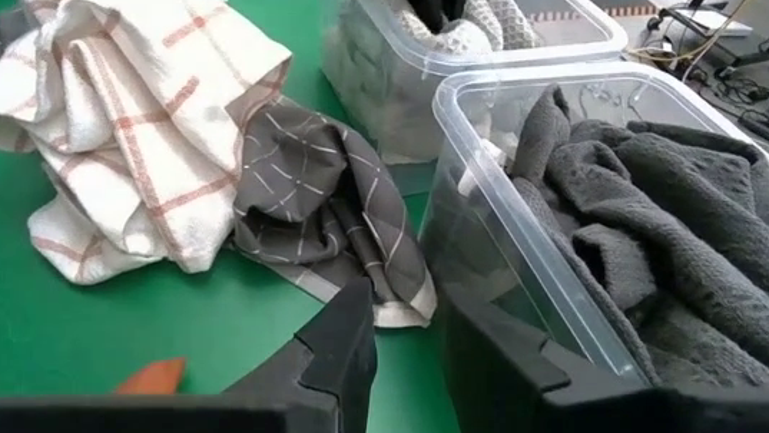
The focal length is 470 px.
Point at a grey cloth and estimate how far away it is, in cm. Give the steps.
Position in the image: (322, 225)
Endpoints: (305, 289), (374, 152)
Size in pixels = √((374 − 305)² + (289 − 152)²) = 153 px
True size ≈ 10.8 cm
Depth = focal length × true size / size in pixels = 470 × 10.8 / 153 = 33.2 cm
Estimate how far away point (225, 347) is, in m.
0.30
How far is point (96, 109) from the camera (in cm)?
27.8
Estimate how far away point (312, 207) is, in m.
0.32
